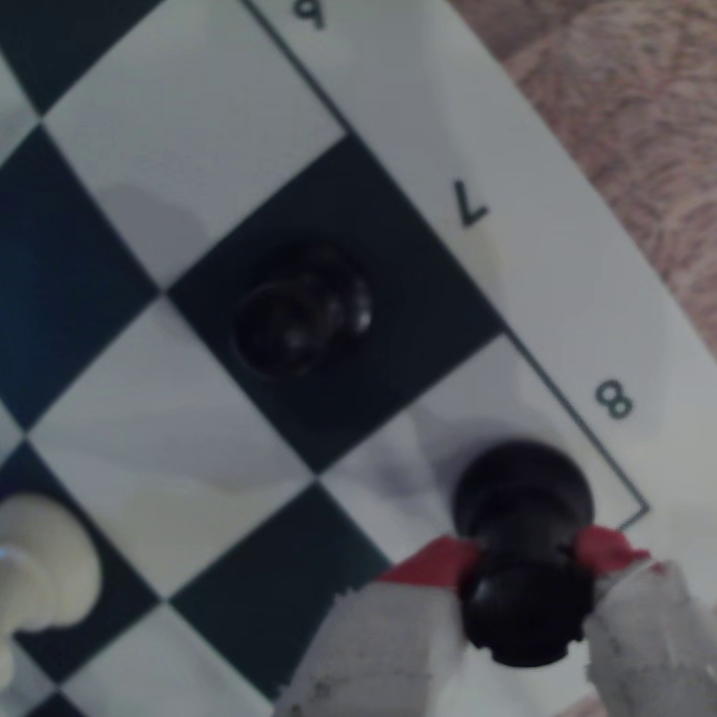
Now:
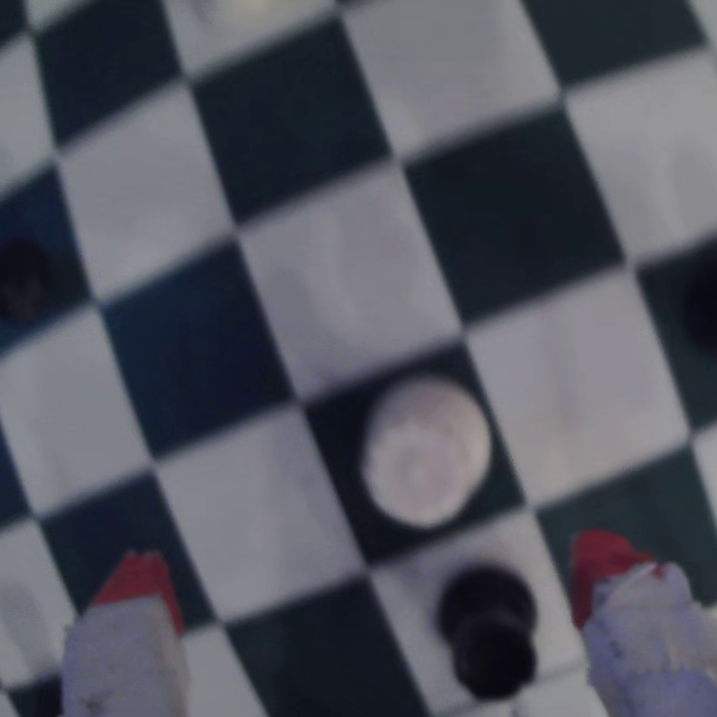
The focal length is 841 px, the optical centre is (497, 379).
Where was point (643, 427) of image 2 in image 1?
[261, 482]
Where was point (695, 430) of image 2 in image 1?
[329, 466]
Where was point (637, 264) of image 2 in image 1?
[174, 286]
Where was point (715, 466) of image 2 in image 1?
[377, 501]
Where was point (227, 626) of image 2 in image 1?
out of view
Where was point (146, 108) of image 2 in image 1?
out of view
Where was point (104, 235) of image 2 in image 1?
out of view
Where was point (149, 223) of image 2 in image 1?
out of view
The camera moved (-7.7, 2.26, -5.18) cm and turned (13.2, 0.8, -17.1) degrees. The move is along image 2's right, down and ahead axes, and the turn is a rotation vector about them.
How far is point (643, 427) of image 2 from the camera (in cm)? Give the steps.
In image 1: (261, 482)
Lens distortion: too large to triangulate
Depth by eye ≈ 17.3 cm
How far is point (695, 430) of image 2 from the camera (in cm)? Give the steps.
In image 1: (329, 466)
Lens distortion: small
With the camera's turn undone = (329, 466) rotated by (-13.2, -0.8, 17.1) degrees = (260, 609)
Shift in x = 260 − 695 = -435 px
Pixels from centre = 260 − 497 = -237 px
Depth = (focal length × move right − pixels from centre × move ahead) ÷ shift = (841 × (-7.7) − (-237) × (-5.18)) ÷ (-435) = (-6475.7 − 1227.66) ÷ (-435) = -7703.36 ÷ (-435) = 17.7 cm
